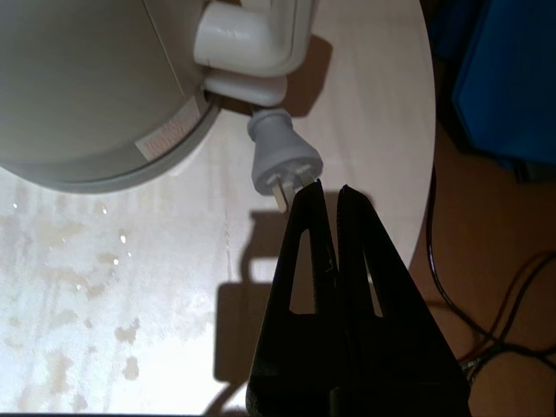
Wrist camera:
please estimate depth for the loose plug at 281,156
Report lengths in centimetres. 17.4 centimetres
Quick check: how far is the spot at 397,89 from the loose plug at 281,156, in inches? 3.9 inches
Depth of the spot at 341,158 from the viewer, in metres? 0.217 metres
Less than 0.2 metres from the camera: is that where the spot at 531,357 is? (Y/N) N
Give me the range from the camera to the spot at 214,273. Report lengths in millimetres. 207 millimetres
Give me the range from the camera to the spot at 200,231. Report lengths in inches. 8.3 inches
